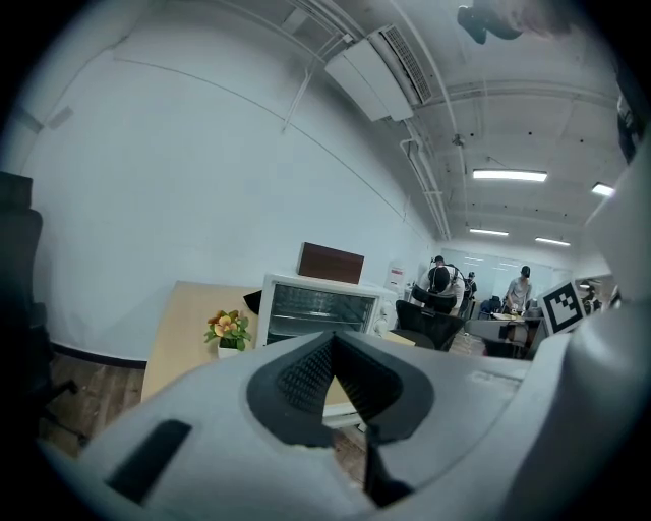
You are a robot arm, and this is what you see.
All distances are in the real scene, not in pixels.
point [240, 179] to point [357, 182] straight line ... 1.30 m.
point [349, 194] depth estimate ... 1.67 m.
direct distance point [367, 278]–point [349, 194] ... 1.18 m.
